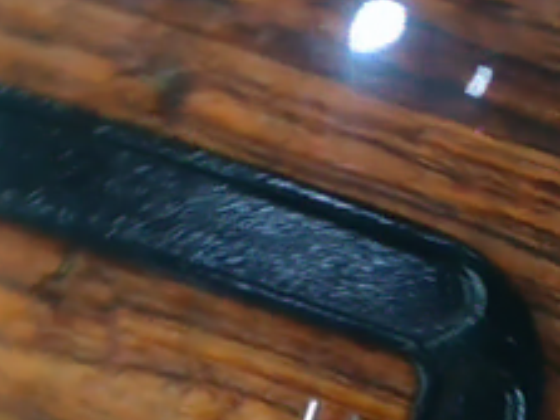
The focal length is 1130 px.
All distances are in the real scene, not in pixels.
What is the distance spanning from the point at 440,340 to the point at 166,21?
0.14 meters

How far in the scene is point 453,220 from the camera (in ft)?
1.27

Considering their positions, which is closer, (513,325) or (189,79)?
(513,325)

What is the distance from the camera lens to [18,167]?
0.37m

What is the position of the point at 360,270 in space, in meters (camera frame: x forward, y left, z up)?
(0.369, -0.026, -0.020)

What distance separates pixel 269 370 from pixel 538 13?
15.6 cm

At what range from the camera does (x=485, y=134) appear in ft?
1.28

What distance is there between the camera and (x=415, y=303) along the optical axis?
367 millimetres

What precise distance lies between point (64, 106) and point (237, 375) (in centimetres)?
10.5

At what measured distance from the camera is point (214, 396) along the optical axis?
0.38m

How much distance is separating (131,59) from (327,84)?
67 mm

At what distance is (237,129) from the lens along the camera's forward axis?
39.0cm

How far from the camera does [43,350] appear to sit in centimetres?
37.6

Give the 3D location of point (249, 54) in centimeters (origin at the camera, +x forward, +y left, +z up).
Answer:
(39.4, 1.0, 5.3)

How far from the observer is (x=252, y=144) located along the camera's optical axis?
0.39m

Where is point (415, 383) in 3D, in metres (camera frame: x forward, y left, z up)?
(0.375, -0.045, -0.058)

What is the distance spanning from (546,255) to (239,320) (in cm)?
10.7

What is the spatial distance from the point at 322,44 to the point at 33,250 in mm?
121

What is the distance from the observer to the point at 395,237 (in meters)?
0.37
